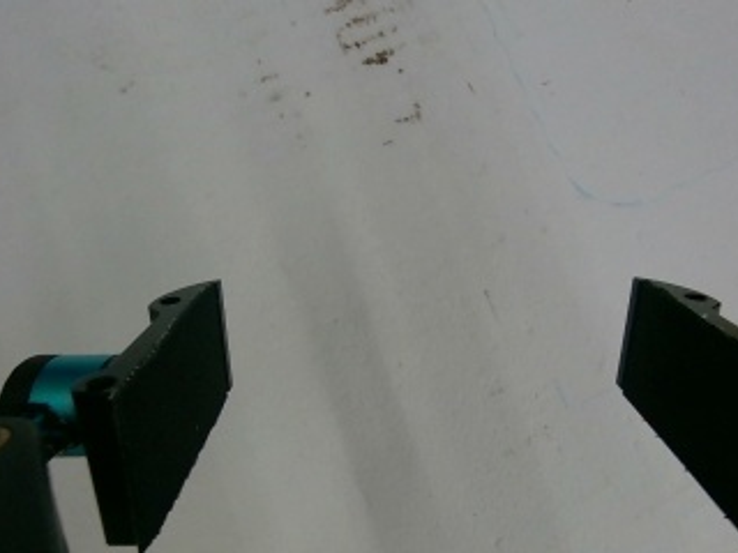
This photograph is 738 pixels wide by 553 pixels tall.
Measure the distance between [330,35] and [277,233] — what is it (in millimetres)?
102

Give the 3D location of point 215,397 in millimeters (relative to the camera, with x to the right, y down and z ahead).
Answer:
(-29, 23, 94)

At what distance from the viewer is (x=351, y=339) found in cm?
22.4

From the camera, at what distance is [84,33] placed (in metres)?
0.23

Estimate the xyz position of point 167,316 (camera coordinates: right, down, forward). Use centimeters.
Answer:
(-3.3, 0.7, 8.2)

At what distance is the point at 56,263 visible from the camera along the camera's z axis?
0.22m

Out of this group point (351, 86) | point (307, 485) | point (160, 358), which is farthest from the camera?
point (351, 86)

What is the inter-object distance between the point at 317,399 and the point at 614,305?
0.15m

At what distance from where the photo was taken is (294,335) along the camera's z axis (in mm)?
222

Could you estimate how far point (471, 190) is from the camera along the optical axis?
0.786ft

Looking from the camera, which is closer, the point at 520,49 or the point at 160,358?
the point at 160,358

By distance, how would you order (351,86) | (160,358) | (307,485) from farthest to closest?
(351,86) → (307,485) → (160,358)

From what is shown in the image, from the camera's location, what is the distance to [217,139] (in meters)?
0.23

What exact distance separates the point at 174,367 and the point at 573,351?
0.20 m

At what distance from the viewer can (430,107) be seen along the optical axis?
24.3cm

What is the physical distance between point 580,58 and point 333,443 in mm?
225

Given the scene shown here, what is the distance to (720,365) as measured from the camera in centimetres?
7.5

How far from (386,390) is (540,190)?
122 mm

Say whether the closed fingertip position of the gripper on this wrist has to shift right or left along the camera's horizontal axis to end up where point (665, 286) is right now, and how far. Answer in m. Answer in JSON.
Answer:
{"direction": "right", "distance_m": 0.045}

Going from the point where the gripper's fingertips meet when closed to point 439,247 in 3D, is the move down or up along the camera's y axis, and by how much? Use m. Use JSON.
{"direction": "up", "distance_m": 0.020}

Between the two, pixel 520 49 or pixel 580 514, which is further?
pixel 520 49

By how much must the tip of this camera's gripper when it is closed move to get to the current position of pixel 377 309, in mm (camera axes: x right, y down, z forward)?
(-6, 9, 115)

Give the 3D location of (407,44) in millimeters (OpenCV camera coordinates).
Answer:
(19, -115, 247)

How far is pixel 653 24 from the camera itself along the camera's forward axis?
263 mm

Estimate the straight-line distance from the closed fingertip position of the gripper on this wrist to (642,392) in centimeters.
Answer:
4.9

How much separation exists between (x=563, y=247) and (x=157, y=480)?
21.3cm
